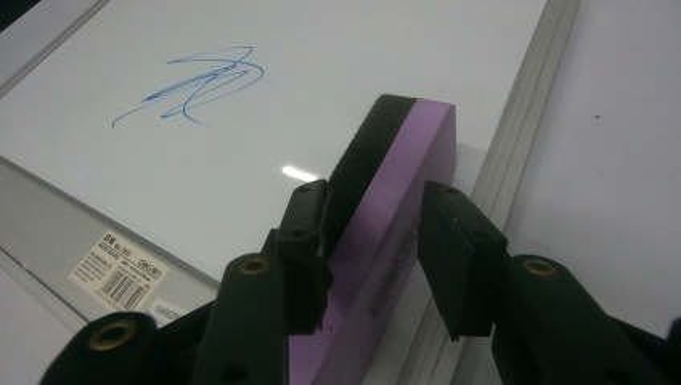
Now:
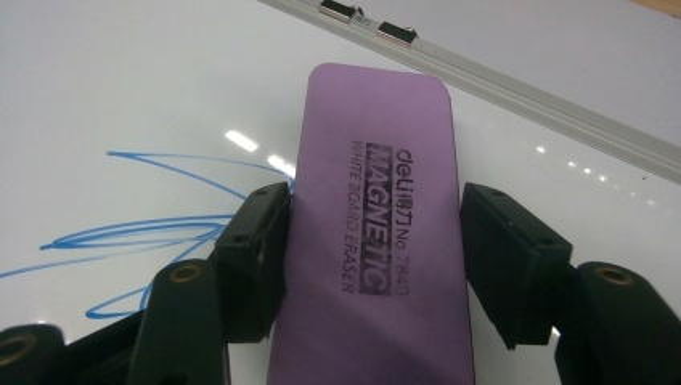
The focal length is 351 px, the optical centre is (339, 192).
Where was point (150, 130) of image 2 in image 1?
[184, 50]
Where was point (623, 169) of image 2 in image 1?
out of view
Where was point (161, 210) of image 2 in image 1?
[190, 77]
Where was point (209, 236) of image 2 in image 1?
[212, 79]
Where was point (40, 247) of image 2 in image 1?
[140, 103]
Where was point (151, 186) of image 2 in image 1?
[186, 70]
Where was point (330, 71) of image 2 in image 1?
out of view
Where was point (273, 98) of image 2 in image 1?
[243, 20]
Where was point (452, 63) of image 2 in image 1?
out of view
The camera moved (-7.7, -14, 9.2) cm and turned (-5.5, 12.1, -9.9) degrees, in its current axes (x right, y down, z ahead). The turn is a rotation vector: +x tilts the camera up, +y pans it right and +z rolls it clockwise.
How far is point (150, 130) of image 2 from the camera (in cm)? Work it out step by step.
Match in image 1: (184, 50)
Lens distortion: small
With the camera's turn undone = (184, 50) rotated by (5.5, -12.1, 9.9) degrees = (110, -49)
Parallax in y = -49 - 130 = -179 px
Pixels from centre = -49 - 192 = -241 px
Depth = (focal length · move down - pixels from centre · move ahead) / parallax = (351 · (-14) - (-241) · 9.2) / (-179) = (-4914 - (-2217.2)) / (-179) = -2696.8 / (-179) = 15.1 cm
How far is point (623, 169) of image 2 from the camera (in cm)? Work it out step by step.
Match in image 1: out of view, so can't triangulate
Depth by eye ≈ 14.2 cm
